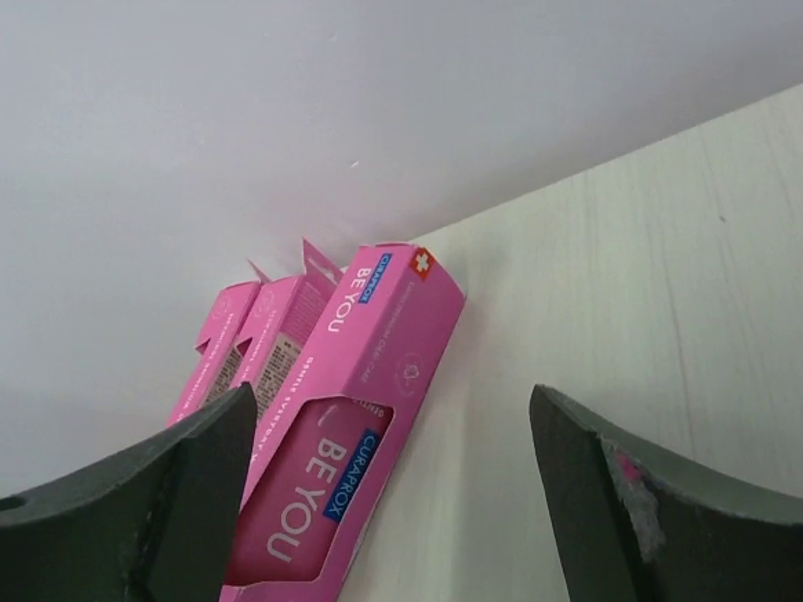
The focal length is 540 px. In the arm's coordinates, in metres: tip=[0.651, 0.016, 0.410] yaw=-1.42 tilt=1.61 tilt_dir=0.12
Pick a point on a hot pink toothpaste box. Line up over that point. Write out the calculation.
Hot pink toothpaste box: pixel (337, 425)
Spot straight below the gripper: (468, 460)
Offset right in the image ~ -0.035 m
Offset up in the image ~ 0.013 m
Image right, in the arm's axes = (cos(yaw), sin(yaw)) = (cos(-1.42), sin(-1.42)) = (0.150, -0.989)
Image up, in the arm's axes = (-sin(yaw), cos(yaw)) = (0.989, 0.150)
Move = offset right * image right + offset up * image up = -0.035 * (0.150, -0.989) + 0.013 * (0.989, 0.150) = (0.008, 0.037) m
Target = tip + move = (0.651, 0.016) + (0.008, 0.037) = (0.659, 0.053) m
Length of the move = sqrt(0.008**2 + 0.037**2) = 0.038 m
Already lined up (within 0.02 m)? 0.038 >= 0.02, so no
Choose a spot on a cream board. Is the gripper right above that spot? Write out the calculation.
Cream board: pixel (665, 285)
Spot straight below the gripper: (468, 460)
Offset right in the image ~ 0.075 m
Offset up in the image ~ 0.033 m
Image right, in the arm's axes = (cos(yaw), sin(yaw)) = (cos(-1.42), sin(-1.42)) = (0.150, -0.989)
Image up, in the arm's axes = (-sin(yaw), cos(yaw)) = (0.989, 0.150)
Move = offset right * image right + offset up * image up = 0.075 * (0.150, -0.989) + 0.033 * (0.989, 0.150) = (0.044, -0.069) m
Target = tip + move = (0.651, 0.016) + (0.044, -0.069) = (0.695, -0.053) m
Length of the move = sqrt(0.044**2 + (-0.069)**2) = 0.082 m
Lined up (within 0.02 m)? 0.082 >= 0.02, so no
